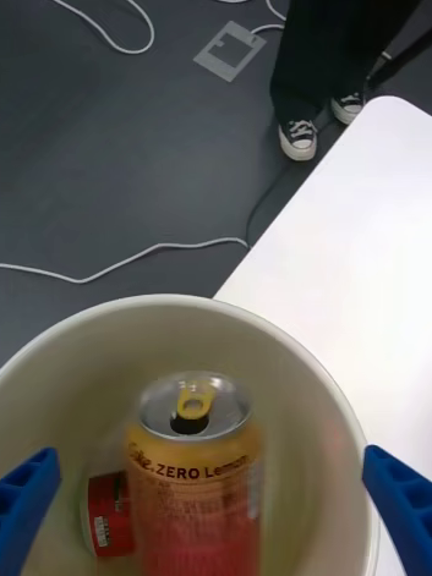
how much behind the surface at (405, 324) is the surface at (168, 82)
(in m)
Roughly 1.04m
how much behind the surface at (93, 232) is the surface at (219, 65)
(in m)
Roughly 0.25m
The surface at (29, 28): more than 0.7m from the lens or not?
Yes
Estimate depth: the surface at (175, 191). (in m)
Roughly 1.42m
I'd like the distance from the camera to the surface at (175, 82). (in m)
Roughly 1.57m
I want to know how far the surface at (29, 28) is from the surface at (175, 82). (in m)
Roughly 0.52m
